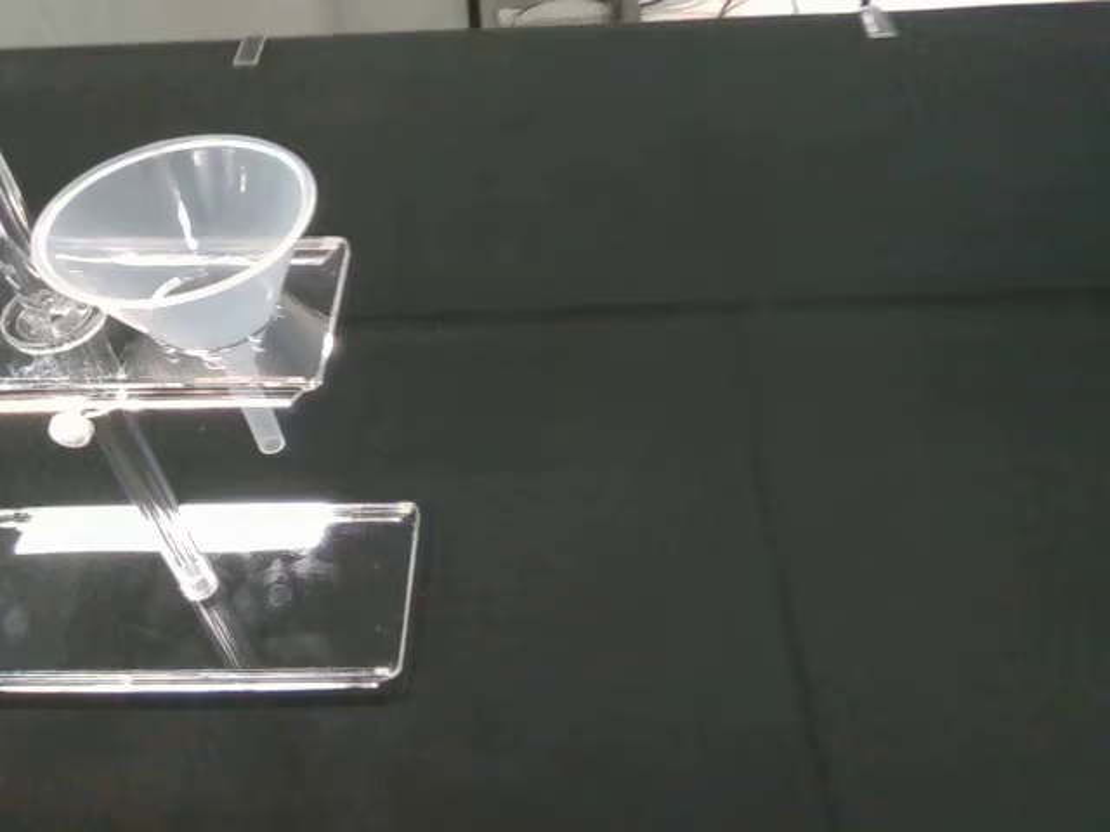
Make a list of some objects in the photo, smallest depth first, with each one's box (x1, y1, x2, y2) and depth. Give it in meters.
- clear glass: [0, 237, 350, 414], 0.356 m
- clear plastic cup: [31, 135, 317, 352], 0.371 m
- clear glass: [0, 503, 420, 693], 0.501 m
- clear acrylic stand: [0, 211, 420, 695], 0.505 m

